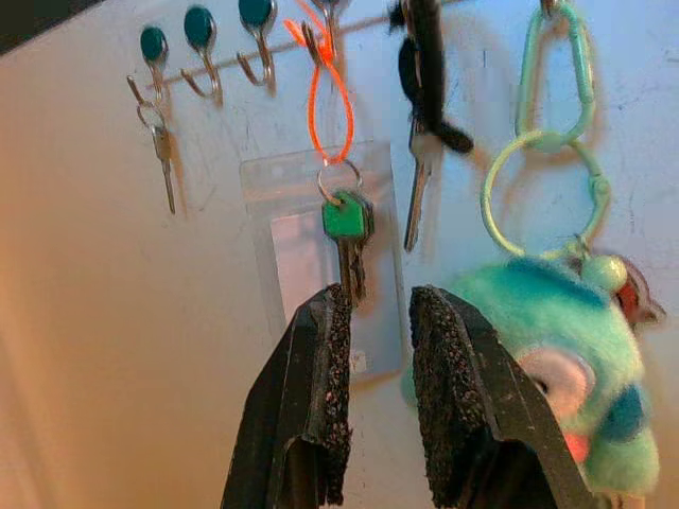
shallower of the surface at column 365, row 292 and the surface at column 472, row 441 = The surface at column 472, row 441.
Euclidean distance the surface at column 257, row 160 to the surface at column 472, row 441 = 6.2 inches.
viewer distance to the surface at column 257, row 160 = 7.7 inches.
